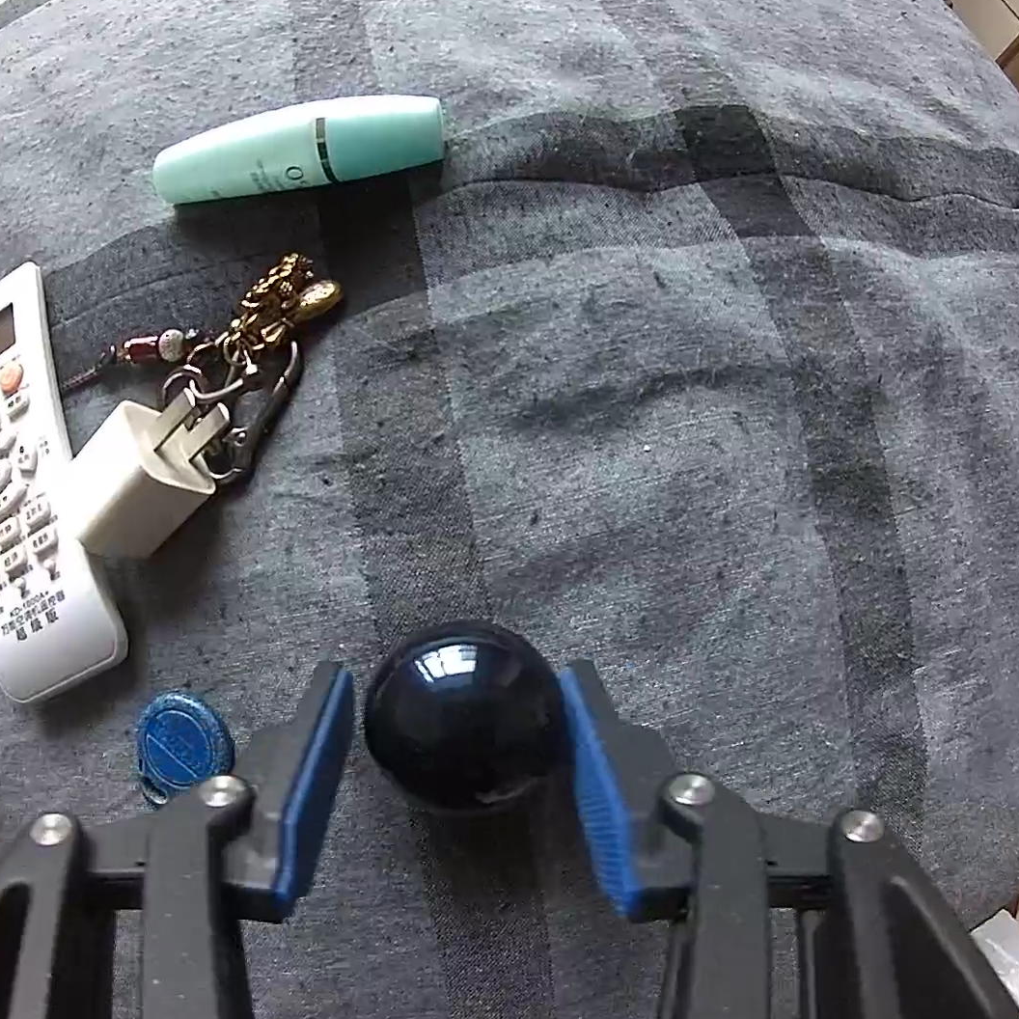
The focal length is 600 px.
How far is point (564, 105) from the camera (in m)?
0.146
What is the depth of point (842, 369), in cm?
13.2
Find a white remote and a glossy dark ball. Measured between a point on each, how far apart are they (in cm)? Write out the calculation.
White remote: at (46, 622), depth ≈ 12.5 cm
Glossy dark ball: at (465, 709), depth ≈ 10.0 cm
Offset across the image ≈ 10.7 cm
Depth offset = 12.5 − 10.0 = 2.5 cm
Distance = √(offset across the image² + depth offset²) = √(10.7² + 2.5²) = 11.0 cm
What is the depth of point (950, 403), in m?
0.129
